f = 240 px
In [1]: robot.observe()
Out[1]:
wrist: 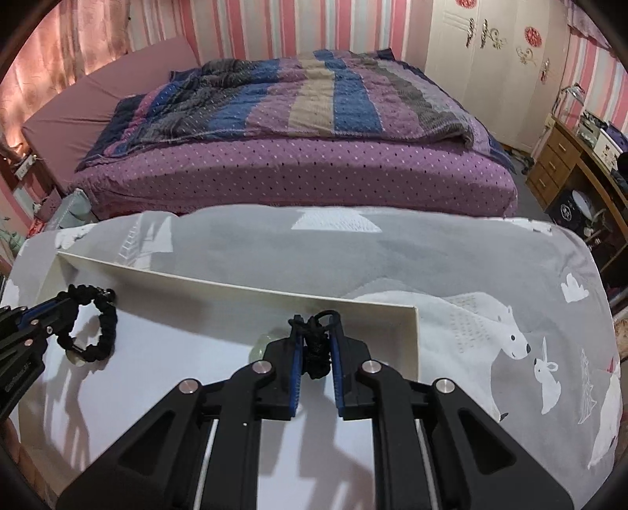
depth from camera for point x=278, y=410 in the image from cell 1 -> 6.1 centimeters
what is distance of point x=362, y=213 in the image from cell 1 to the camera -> 20.1 centimeters
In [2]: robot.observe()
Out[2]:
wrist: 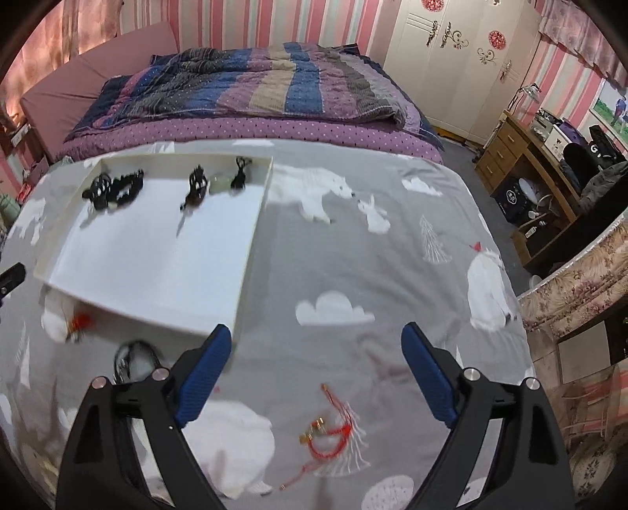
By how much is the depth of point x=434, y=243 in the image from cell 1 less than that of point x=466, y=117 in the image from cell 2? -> 173.2 centimeters
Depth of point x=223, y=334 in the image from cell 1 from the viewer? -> 14.2 centimeters
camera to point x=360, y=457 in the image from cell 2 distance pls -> 16.9 centimeters
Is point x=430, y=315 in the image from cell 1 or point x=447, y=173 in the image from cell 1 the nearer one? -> point x=430, y=315 in the image from cell 1
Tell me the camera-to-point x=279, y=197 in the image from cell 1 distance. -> 83.0 centimeters
